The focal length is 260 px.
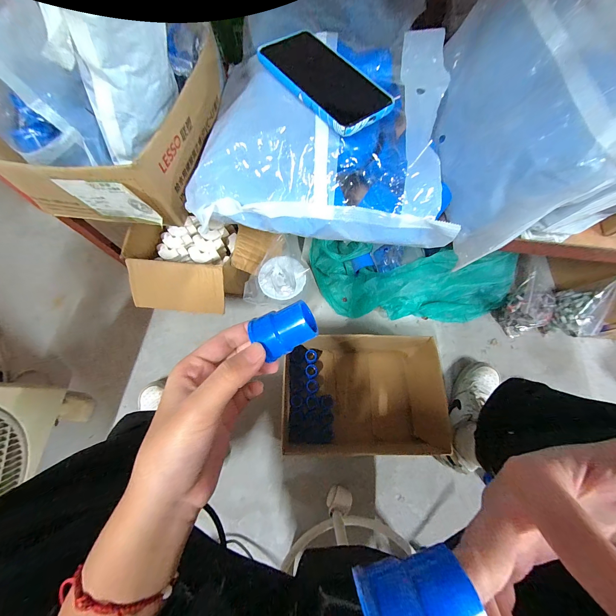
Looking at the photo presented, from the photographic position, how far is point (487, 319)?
678 millimetres

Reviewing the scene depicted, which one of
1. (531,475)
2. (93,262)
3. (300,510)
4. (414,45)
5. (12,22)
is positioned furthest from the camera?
(93,262)

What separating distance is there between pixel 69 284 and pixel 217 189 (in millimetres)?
683

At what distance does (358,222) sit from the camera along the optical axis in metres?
0.316

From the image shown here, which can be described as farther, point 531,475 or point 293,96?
point 293,96

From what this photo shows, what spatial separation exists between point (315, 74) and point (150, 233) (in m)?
0.494

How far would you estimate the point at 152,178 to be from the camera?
0.930 ft

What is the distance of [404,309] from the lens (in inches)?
24.33

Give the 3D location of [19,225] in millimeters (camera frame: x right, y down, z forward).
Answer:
(-813, -232, 745)

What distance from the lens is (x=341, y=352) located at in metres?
0.640

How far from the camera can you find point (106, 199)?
305 millimetres

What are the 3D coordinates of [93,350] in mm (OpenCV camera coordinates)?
(-513, 101, 632)

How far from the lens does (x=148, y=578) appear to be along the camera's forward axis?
140mm

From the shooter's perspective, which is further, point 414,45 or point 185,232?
point 185,232

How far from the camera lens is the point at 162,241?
63.9cm

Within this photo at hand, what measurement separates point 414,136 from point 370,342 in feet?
1.283

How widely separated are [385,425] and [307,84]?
0.633 metres

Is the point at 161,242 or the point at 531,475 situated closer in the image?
the point at 531,475

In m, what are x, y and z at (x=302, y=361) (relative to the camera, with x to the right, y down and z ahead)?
(-0.013, 0.124, 0.612)

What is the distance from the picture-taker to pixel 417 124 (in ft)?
0.975

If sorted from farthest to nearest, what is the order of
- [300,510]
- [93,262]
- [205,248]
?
[93,262] → [205,248] → [300,510]

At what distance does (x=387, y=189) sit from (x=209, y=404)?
0.281m

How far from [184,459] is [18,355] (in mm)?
792
